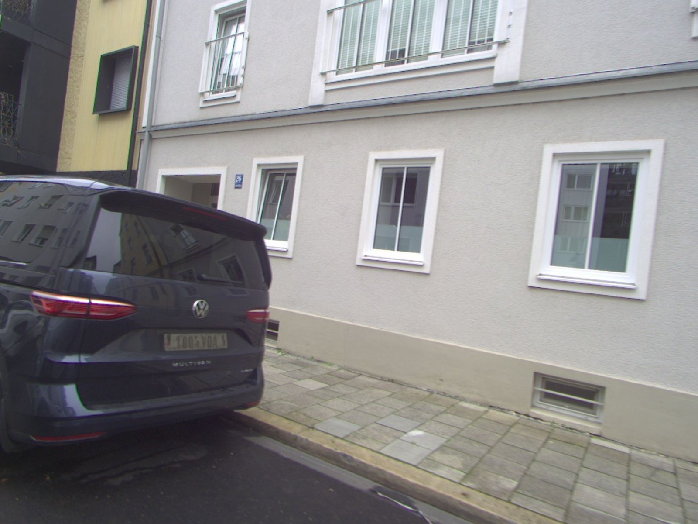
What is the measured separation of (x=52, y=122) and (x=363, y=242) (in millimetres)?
9956

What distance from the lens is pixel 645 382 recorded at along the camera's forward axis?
4197 millimetres

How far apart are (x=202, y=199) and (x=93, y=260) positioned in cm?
805

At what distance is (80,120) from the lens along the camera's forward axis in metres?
11.2

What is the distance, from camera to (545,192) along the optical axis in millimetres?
4896

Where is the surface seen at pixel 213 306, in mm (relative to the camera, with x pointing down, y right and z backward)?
(311, -979, -3156)

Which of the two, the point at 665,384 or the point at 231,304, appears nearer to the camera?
the point at 231,304

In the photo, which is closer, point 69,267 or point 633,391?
point 69,267

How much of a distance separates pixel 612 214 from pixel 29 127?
1379 centimetres

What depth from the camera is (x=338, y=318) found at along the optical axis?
6376 millimetres

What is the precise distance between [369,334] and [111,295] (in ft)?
12.7

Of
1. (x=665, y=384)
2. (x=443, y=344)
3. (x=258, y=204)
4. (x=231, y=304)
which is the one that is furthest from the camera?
(x=258, y=204)

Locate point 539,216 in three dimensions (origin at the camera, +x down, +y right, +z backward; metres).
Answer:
(-0.50, 2.22, -4.91)

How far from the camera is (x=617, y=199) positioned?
332 inches

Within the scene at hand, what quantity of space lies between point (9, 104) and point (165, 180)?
5.18 metres

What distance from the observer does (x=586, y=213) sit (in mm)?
5261

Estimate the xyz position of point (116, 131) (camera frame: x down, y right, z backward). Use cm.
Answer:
(-288, -534, -1028)

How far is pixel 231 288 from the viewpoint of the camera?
11.2 ft

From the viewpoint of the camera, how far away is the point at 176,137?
8.96 meters

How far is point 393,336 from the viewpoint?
581cm

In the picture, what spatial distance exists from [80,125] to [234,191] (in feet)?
20.0

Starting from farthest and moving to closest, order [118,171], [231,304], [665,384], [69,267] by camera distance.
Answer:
[118,171] → [665,384] → [231,304] → [69,267]

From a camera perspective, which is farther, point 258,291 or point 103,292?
point 258,291
